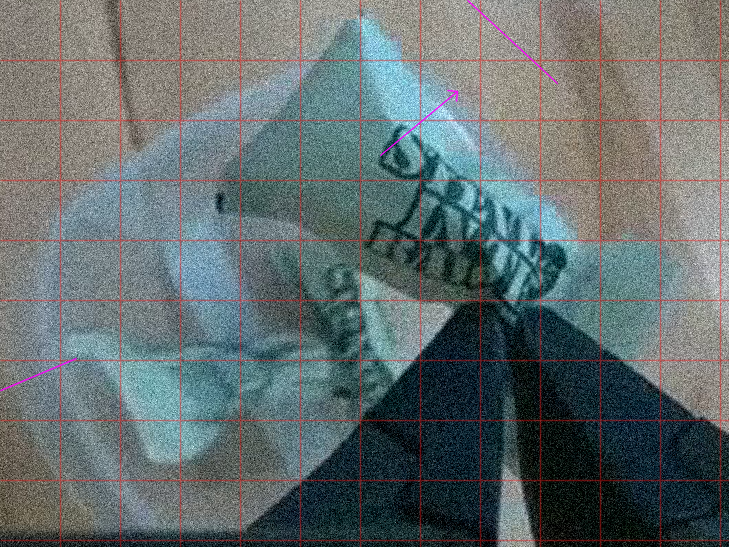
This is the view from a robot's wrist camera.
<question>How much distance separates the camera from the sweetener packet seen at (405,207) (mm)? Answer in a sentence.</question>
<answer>The z-distance from the camera to the sweetener packet seen at (405,207) is 111 mm.</answer>
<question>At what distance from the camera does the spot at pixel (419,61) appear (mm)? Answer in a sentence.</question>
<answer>The distance between the camera and the spot at pixel (419,61) comes out to 221 mm.</answer>
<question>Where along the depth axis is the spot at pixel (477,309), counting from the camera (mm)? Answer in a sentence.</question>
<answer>The range from the camera to the spot at pixel (477,309) is 104 mm.</answer>
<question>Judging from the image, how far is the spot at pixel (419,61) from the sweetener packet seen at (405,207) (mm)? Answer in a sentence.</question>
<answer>The segment joining the spot at pixel (419,61) and the sweetener packet seen at (405,207) has a length of 120 mm.</answer>
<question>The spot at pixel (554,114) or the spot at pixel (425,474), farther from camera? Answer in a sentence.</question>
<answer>Of the two, the spot at pixel (554,114) and the spot at pixel (425,474), the farther is the spot at pixel (554,114).</answer>
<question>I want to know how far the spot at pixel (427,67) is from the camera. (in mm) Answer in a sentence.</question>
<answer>The distance between the camera and the spot at pixel (427,67) comes out to 222 mm.</answer>
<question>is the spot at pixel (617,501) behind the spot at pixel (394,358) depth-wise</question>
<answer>nope</answer>
